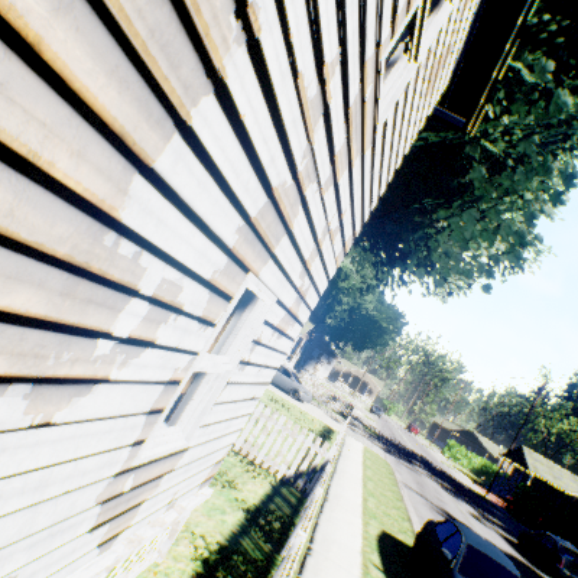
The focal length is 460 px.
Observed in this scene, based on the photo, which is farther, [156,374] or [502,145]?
[502,145]

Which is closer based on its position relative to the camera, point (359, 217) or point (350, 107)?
point (350, 107)

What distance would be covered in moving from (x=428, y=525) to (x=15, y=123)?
12.1m

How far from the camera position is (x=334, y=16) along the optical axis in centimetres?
261

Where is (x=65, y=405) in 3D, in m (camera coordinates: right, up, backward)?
(-1.00, -0.54, -2.20)

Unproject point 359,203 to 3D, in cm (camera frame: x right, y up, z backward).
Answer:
(88, 101, -559)

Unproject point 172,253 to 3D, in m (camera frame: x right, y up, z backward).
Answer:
(-0.55, 0.16, -2.36)

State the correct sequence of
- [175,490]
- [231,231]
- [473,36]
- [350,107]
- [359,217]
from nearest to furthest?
[231,231] → [350,107] → [175,490] → [359,217] → [473,36]

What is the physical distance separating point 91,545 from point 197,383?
4.81 ft

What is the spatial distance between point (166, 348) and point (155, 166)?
4.17 ft

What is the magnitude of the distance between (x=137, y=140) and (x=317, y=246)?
3190 mm

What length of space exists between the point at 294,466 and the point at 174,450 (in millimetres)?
8702

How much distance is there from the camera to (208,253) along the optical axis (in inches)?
107

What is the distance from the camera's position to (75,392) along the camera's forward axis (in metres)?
2.22

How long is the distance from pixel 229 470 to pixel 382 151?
832 cm

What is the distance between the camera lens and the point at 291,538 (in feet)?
25.8

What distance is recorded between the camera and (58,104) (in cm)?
142

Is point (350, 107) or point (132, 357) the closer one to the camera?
point (132, 357)

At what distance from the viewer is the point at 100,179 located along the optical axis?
1.70m

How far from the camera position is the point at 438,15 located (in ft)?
15.6

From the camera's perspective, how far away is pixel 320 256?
17.0 ft

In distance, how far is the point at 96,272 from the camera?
1.92m

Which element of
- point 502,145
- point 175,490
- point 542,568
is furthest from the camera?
point 542,568
